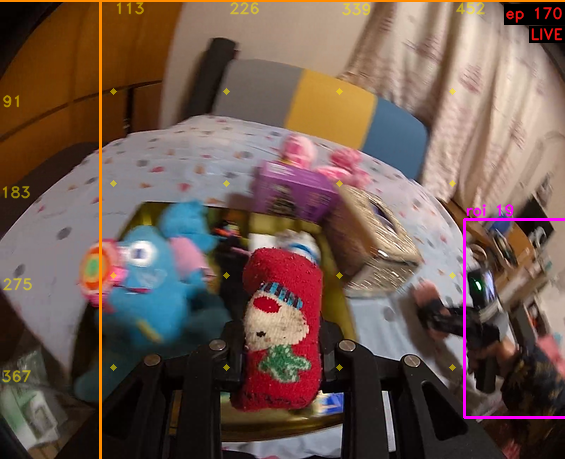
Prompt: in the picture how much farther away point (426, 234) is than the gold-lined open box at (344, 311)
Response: roughly 0.339 meters

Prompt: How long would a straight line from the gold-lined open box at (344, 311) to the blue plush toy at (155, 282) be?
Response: roughly 0.201 meters

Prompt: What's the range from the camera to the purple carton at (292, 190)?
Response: roughly 0.314 meters

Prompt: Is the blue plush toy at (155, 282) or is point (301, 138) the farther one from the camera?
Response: point (301, 138)

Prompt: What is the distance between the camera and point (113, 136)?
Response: roughly 0.761 meters

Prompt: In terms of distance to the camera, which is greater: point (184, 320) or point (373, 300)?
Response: point (373, 300)

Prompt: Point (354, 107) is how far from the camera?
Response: roughly 0.840 meters

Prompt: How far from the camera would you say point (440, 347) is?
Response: roughly 0.284 meters

